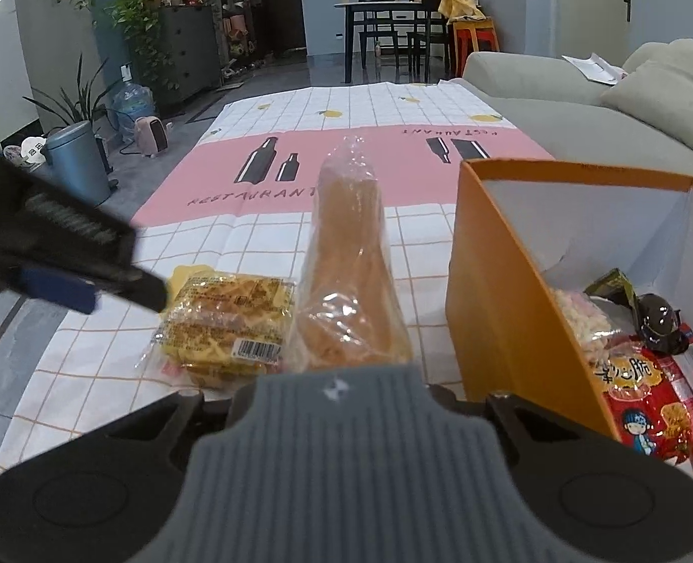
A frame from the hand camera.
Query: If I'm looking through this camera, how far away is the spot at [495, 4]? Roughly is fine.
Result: About 216 centimeters from the camera.
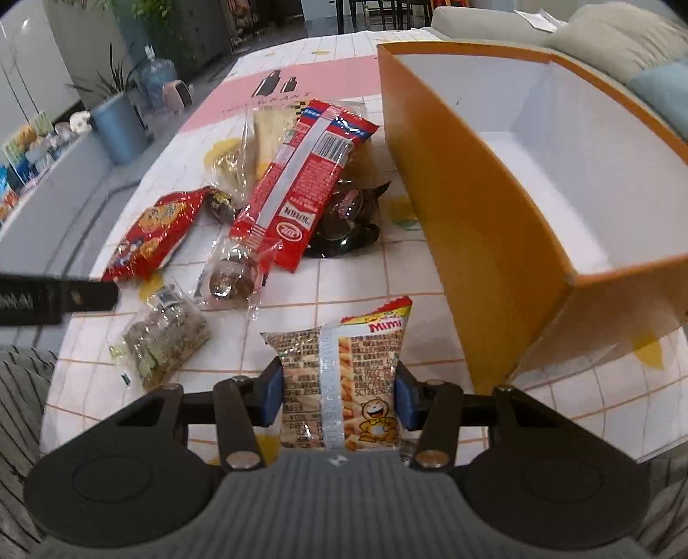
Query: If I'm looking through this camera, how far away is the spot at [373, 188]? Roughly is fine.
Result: About 24 centimeters from the camera.
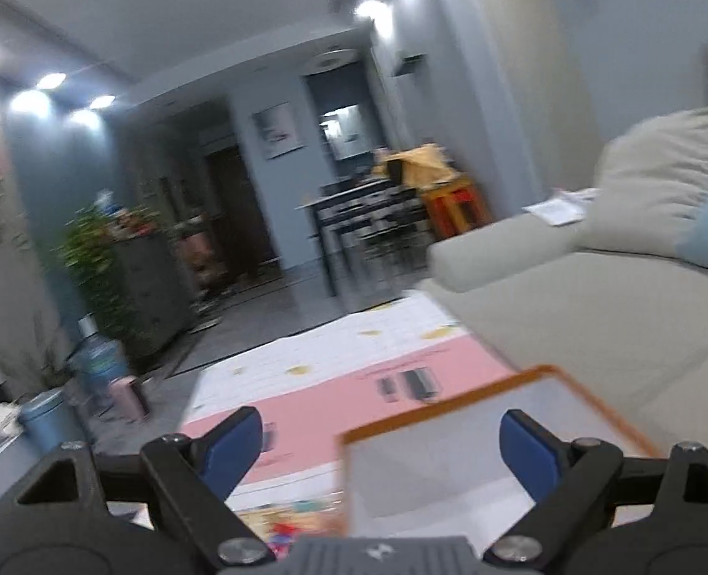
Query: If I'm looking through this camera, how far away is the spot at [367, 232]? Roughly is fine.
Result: About 478 centimeters from the camera.
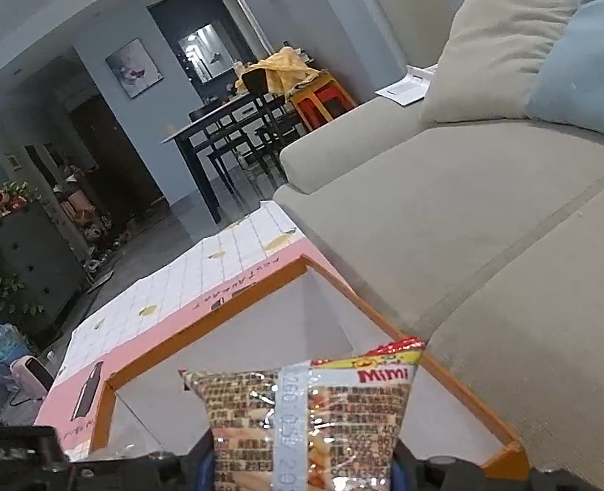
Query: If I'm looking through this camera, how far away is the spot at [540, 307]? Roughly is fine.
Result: About 38 centimeters from the camera.
